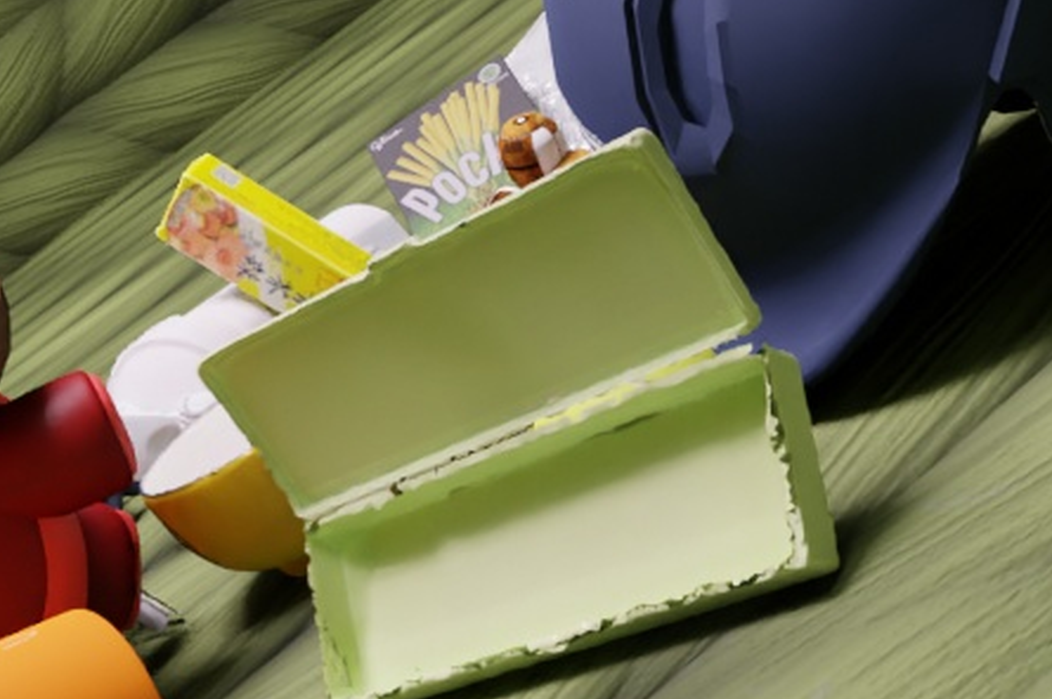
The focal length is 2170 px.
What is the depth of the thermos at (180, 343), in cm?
109.2
